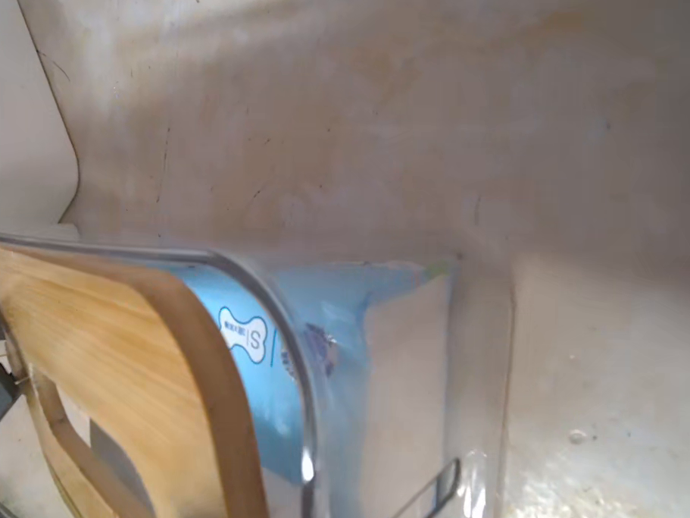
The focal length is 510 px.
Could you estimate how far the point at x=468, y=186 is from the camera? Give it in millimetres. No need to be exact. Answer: 177 millimeters
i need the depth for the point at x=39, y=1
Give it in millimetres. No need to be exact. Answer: 310 millimeters
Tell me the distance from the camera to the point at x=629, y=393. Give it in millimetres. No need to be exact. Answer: 157 millimeters
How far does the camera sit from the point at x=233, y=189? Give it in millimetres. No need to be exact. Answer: 232 millimeters
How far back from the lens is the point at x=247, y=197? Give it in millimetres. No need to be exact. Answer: 228 millimeters
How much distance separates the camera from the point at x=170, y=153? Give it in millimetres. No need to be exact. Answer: 253 millimeters
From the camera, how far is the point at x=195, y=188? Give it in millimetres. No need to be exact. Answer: 246 millimeters
